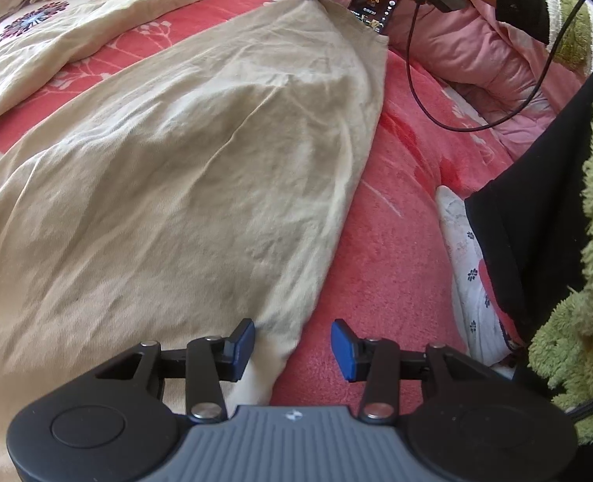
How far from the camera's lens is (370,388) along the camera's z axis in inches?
2.68

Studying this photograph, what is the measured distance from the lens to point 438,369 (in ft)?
0.243

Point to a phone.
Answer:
(373, 9)

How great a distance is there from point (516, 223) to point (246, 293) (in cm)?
23.8

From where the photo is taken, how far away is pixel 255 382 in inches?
5.48

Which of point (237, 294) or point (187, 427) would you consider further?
point (237, 294)

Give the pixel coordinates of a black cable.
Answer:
[462, 129]

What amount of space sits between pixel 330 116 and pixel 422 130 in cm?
15.2

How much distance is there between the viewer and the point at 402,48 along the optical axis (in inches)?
17.23

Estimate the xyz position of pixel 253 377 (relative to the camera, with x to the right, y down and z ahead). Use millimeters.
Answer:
(-22, 72, 141)

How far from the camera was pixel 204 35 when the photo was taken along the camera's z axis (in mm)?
248

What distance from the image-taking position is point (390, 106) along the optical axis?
1.055ft

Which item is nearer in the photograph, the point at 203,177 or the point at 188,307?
the point at 188,307

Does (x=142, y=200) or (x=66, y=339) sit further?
(x=142, y=200)

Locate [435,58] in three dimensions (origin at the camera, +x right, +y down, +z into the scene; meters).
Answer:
(0.263, -0.352, 0.429)

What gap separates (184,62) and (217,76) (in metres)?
0.039

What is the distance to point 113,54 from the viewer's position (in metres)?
0.197

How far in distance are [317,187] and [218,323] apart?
118 mm

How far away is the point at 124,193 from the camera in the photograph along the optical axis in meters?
0.149
